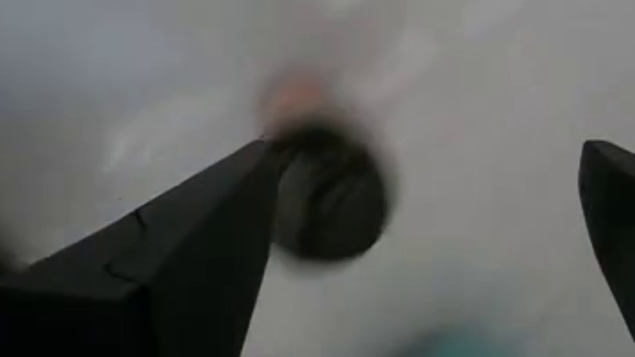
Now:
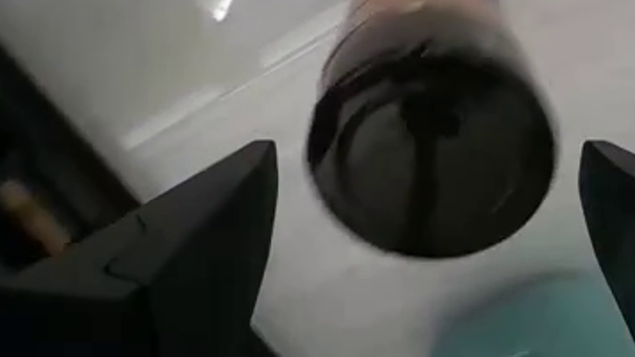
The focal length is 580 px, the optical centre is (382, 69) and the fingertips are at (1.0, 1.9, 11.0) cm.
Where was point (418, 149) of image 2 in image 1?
[311, 196]
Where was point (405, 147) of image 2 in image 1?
[302, 194]
